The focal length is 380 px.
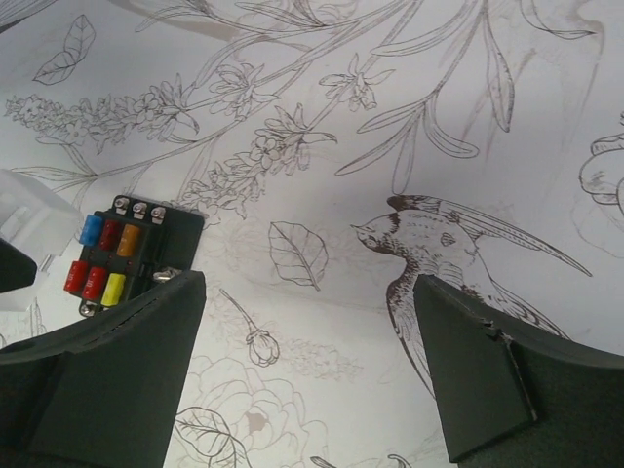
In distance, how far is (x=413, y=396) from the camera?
203mm

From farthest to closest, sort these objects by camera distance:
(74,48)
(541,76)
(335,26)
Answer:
(74,48) > (335,26) > (541,76)

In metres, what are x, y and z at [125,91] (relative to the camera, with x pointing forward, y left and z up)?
(0.281, 0.141, 0.107)

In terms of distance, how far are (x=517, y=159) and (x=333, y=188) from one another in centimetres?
10.3

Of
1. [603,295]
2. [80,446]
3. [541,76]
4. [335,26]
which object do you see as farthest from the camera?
[335,26]

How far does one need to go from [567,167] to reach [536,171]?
0.015 m

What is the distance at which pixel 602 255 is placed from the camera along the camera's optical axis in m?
0.192

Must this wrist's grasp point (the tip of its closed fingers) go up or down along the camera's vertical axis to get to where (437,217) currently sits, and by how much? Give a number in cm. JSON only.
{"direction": "up", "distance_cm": 2.8}

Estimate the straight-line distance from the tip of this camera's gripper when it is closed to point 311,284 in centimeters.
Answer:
7.8

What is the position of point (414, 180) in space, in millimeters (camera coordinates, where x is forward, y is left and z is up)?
(221, -57, 32)

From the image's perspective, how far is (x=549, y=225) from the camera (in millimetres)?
200

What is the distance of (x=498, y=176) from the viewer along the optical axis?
21.0 cm

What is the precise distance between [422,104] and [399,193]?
0.056 metres

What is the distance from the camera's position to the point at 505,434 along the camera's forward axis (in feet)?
0.265

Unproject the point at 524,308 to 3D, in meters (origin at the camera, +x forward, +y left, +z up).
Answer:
(0.197, -0.108, -0.038)

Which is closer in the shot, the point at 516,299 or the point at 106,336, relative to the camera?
the point at 106,336

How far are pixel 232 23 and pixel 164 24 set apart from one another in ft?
0.185

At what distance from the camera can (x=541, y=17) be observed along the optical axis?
0.715 feet

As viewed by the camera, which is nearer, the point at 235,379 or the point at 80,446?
the point at 80,446

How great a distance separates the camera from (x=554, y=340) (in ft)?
0.281

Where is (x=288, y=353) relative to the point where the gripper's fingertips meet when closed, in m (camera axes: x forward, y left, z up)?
(0.074, 0.010, -0.050)

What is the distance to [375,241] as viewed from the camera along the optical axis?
22.1cm

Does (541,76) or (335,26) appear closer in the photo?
(541,76)

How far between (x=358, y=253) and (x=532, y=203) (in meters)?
0.097

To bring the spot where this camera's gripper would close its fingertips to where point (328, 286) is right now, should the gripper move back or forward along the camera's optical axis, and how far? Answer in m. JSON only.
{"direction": "forward", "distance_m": 0.074}

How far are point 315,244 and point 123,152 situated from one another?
0.158 metres

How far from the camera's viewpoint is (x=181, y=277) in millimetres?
131
